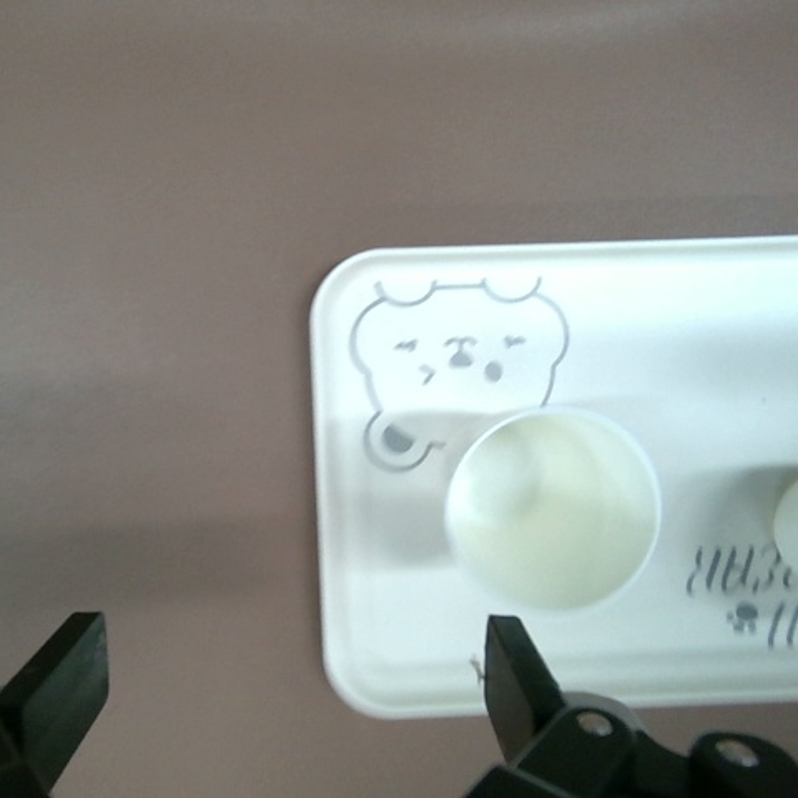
Which half of the frame is the worse place to drop a tool that must not touch the part of the tray located at <720, 348>, left or right? Answer: right
If the robot turned its wrist camera as little as possible so that the cup ended up dead centre, would it turn left or right? Answer: right
